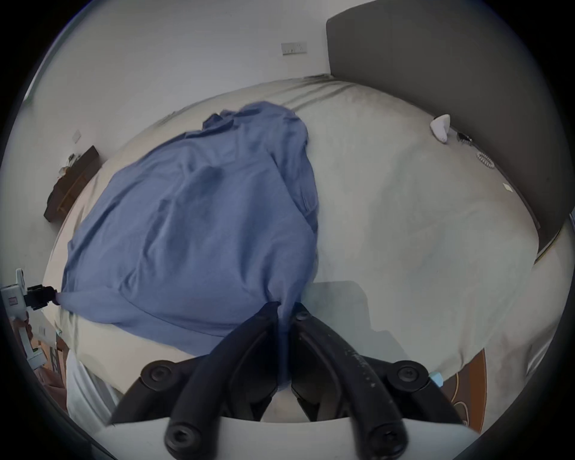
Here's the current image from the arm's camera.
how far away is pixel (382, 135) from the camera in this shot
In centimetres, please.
24.5
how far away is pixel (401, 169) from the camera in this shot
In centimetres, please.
18.5
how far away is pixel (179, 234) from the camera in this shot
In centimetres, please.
15.9
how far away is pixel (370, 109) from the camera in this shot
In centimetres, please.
34.1
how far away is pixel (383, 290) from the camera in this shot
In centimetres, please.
11.1
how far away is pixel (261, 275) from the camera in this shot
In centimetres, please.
12.6
